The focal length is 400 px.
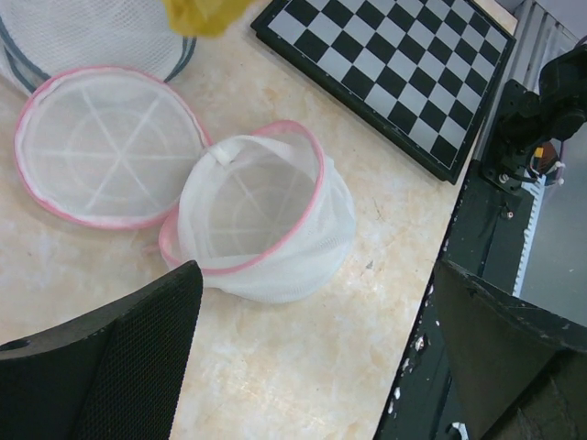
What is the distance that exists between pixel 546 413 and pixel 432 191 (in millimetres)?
462

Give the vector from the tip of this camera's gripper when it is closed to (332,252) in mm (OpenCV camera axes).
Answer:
(29, 12, 237)

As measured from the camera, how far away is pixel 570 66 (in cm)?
45.3

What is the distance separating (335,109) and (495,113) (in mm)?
264

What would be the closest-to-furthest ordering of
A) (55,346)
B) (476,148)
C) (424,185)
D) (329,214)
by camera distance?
(55,346) < (329,214) < (424,185) < (476,148)

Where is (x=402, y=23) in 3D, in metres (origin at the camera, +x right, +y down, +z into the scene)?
(0.152, -0.274, 0.541)

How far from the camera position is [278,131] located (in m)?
0.394

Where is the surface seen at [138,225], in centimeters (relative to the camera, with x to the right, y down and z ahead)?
(-14.0, 0.5, 36.9)

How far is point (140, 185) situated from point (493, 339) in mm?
365

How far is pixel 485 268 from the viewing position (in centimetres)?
49.7

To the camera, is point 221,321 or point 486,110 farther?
point 486,110

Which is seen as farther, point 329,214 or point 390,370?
point 390,370

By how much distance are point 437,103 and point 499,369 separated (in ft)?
1.628

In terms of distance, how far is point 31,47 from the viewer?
354 mm

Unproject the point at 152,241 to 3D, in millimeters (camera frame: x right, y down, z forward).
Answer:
(-133, 20, 385)

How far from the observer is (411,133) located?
495 millimetres

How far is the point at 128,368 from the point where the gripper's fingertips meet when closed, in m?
0.074

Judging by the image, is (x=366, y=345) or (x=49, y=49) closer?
(x=49, y=49)

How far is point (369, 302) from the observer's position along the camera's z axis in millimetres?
440

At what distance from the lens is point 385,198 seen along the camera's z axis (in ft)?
1.586

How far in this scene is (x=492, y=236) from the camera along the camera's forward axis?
51.7 centimetres

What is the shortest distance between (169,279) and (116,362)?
39 mm

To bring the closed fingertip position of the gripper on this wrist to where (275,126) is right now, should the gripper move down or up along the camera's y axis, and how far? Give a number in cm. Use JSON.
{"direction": "up", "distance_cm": 11.2}

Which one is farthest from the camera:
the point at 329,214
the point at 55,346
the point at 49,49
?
the point at 49,49

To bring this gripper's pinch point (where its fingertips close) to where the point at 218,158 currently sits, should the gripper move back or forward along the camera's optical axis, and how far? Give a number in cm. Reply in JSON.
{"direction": "forward", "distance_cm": 21.0}

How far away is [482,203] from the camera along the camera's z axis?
528 mm

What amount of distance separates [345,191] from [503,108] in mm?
336
